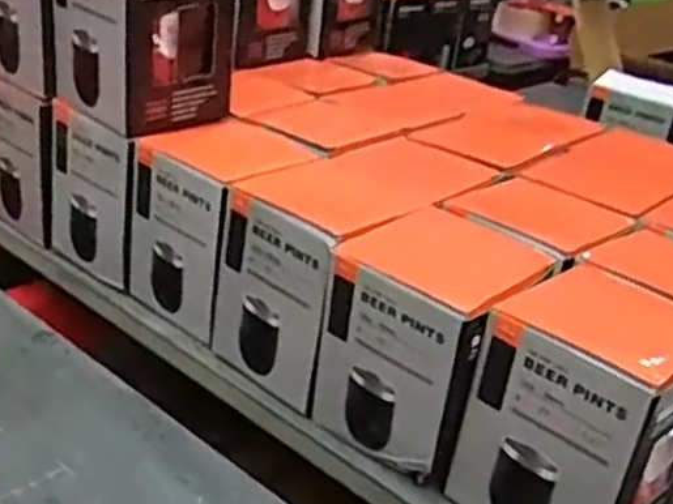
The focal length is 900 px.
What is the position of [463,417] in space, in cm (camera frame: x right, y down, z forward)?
(6.6, 8.7, 47.5)

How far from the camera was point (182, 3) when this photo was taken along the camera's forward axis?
1.897 feet

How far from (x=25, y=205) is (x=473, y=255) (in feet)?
1.193

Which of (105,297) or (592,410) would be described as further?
(105,297)

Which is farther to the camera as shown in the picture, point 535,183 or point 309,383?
point 535,183

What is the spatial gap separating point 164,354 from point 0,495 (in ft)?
0.577

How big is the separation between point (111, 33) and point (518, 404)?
1.118 feet

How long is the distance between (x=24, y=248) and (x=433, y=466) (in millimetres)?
388

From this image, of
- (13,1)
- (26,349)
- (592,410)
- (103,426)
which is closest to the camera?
(592,410)

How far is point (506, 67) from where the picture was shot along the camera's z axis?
60.27 inches

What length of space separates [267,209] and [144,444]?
150 millimetres

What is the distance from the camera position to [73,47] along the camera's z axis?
0.609 m

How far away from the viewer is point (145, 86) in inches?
23.06

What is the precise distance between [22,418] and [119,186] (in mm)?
179

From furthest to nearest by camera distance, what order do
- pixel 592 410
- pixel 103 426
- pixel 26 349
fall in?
pixel 26 349
pixel 103 426
pixel 592 410

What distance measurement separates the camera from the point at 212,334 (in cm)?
59.3

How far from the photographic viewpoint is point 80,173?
2.101ft

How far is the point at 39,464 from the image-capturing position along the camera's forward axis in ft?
1.560

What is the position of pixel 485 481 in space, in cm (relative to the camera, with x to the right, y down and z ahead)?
(7.8, 12.1, 47.6)

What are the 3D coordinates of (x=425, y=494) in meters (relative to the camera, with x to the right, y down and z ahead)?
(0.049, 0.133, 0.495)

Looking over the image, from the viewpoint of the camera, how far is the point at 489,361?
45.5 centimetres

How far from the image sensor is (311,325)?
521 millimetres

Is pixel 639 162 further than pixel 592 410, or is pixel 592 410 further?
pixel 639 162
